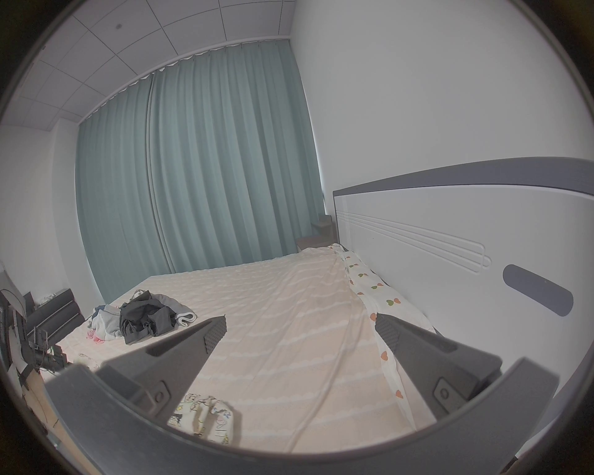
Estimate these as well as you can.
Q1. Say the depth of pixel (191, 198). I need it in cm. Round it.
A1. 139 centimeters.

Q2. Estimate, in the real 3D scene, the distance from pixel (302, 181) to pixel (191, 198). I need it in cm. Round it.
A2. 113 centimeters.

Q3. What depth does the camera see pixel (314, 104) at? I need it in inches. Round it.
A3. 47 inches.

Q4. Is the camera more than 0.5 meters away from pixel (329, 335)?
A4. No.

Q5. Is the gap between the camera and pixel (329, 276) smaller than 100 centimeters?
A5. Yes.

